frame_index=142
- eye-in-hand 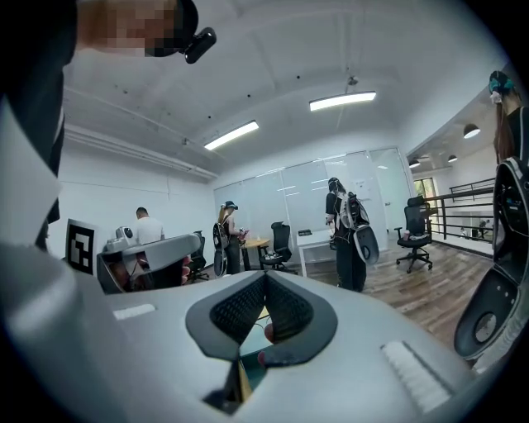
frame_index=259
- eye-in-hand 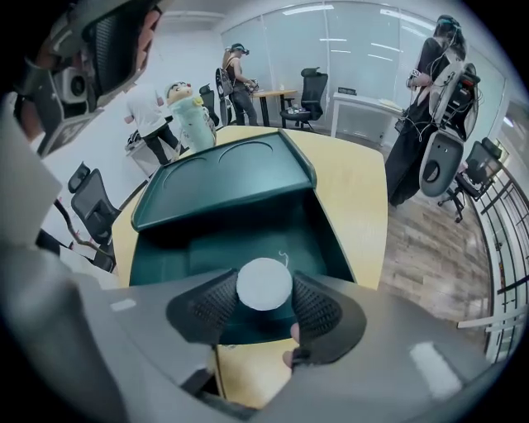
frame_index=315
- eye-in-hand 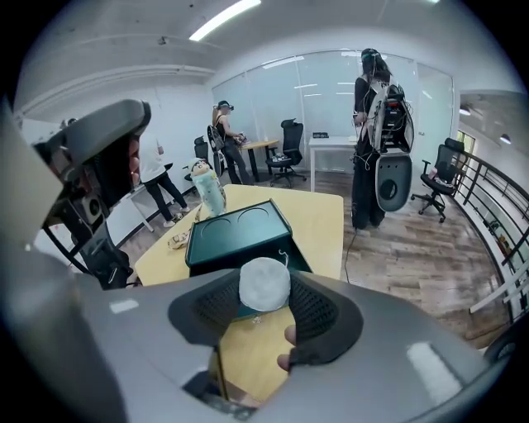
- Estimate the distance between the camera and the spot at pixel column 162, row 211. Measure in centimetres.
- about 151 cm
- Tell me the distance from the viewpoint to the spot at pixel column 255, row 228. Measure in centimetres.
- about 28 cm
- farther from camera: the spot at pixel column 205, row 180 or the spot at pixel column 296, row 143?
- the spot at pixel column 296, row 143
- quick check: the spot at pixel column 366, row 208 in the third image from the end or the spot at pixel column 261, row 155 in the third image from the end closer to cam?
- the spot at pixel column 366, row 208 in the third image from the end
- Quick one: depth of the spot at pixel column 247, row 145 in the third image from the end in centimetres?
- about 322 cm
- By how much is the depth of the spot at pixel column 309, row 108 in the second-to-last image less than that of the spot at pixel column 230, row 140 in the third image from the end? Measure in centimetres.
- 182 cm
